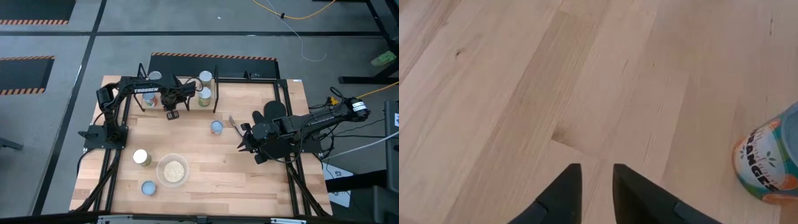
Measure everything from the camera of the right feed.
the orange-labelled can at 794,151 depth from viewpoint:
19 cm
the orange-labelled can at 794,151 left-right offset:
right by 13 cm
